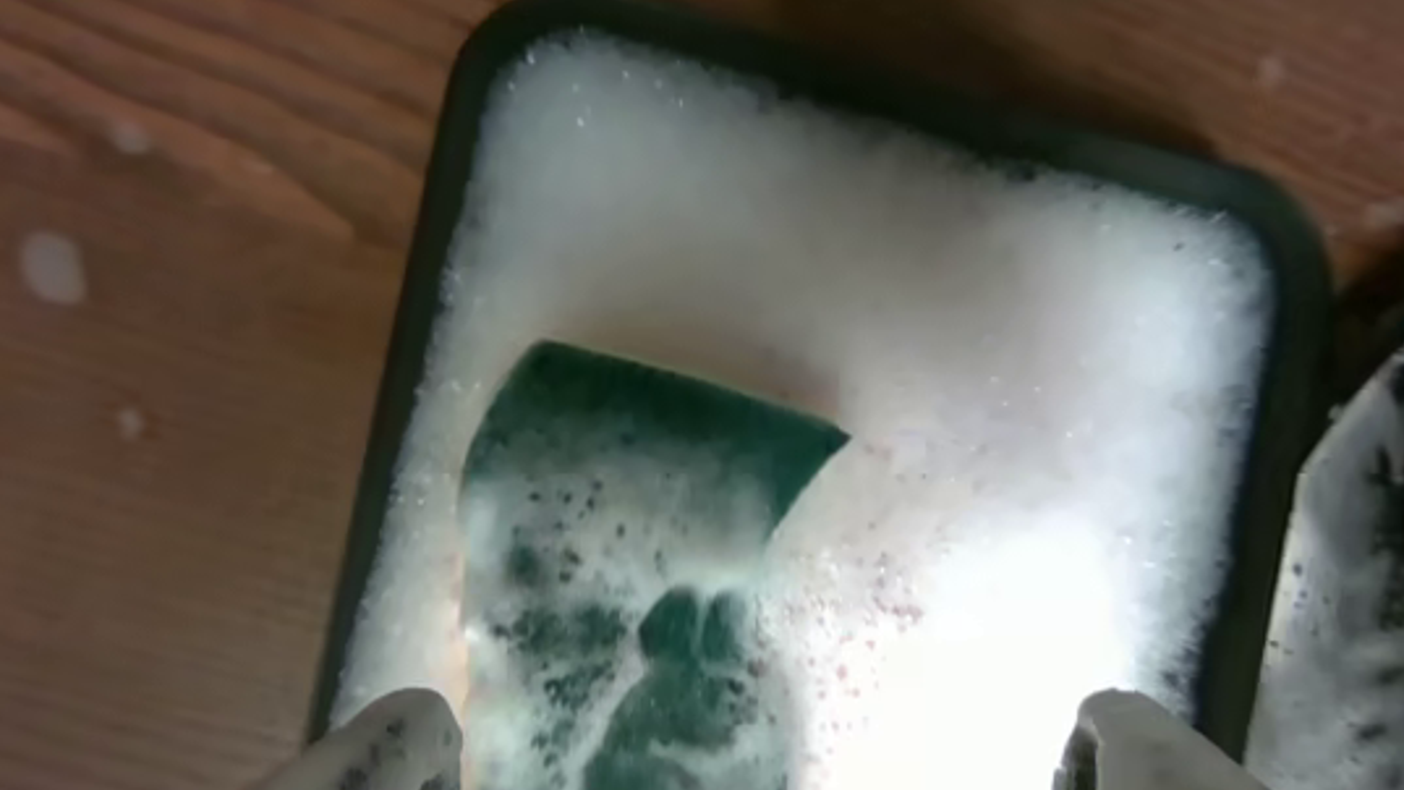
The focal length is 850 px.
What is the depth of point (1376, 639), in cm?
22.7
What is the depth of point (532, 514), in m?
0.160
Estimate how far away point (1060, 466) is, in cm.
19.3
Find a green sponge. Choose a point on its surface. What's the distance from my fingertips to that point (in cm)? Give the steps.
Where the fingertips would meet: at (757, 744), depth ≈ 9.5 cm
Green sponge: at (607, 623), depth ≈ 16.3 cm
Ahead = object depth − fingertip depth = 16.3 − 9.5 = 6.8 cm
Right of the fingertips ≈ -2.9 cm
Down from the fingertips ≈ 0.1 cm
Total distance = √(ahead² + right² + down²) = √(6.8² + (-2.9)² + 0.1²) = 7.4 cm
